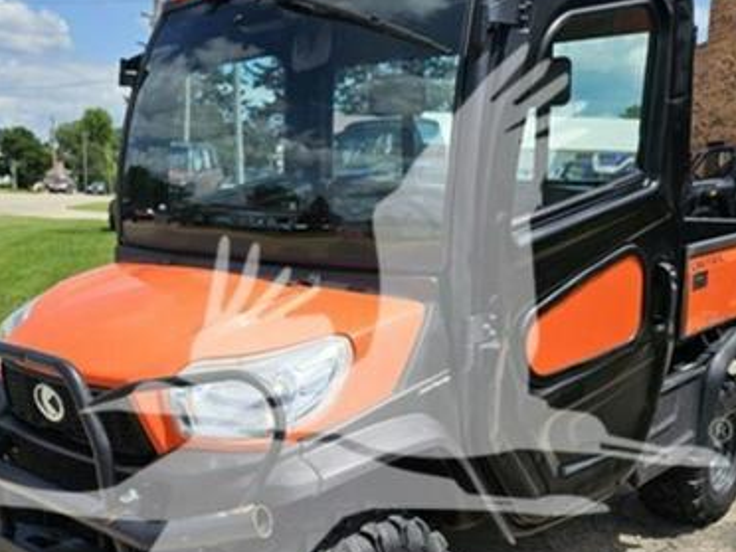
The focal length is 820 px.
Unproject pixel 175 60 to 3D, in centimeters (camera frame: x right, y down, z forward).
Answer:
(-78, -87, 332)

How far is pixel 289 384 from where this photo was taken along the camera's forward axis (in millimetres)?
2246

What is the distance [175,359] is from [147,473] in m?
0.33

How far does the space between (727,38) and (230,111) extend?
2539cm

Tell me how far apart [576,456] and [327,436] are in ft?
4.09

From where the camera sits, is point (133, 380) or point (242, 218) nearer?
point (133, 380)

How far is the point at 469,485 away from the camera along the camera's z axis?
8.73 ft

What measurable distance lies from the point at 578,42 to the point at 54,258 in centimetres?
1141

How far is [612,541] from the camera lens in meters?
3.97

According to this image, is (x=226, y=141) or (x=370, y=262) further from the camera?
(x=226, y=141)

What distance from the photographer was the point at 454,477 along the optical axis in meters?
2.60

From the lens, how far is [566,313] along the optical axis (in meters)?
2.91

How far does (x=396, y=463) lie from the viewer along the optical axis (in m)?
2.44

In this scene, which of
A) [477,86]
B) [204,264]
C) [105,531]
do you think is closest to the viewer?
[105,531]

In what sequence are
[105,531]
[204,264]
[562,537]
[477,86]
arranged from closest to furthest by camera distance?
[105,531], [477,86], [204,264], [562,537]

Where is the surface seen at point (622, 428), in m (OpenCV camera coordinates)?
(1.00, 0.60, 3.34)

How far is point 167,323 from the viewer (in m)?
2.52

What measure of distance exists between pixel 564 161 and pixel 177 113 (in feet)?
4.95

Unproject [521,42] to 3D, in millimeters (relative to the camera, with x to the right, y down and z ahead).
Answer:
(467, -718, 2610)

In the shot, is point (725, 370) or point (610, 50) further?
point (725, 370)

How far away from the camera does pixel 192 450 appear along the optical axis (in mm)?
2153

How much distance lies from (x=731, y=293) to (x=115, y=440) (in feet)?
10.2

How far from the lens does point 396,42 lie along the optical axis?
2689mm
